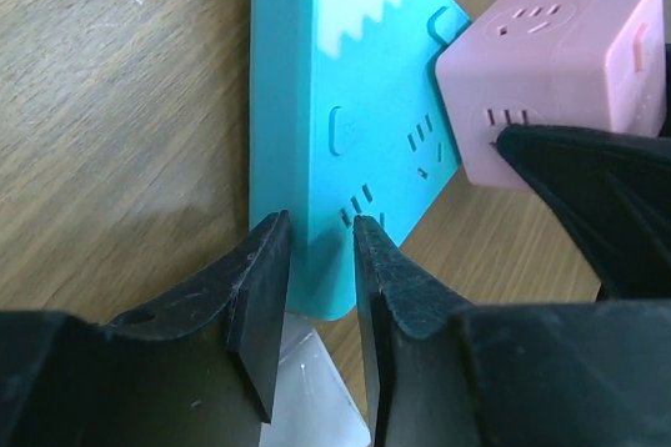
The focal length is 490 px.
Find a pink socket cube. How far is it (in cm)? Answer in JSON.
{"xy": [571, 56], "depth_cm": 14.7}
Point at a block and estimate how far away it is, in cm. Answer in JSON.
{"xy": [352, 21], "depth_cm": 15.1}
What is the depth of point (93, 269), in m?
0.142
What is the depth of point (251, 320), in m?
0.086
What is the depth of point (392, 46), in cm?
16.6
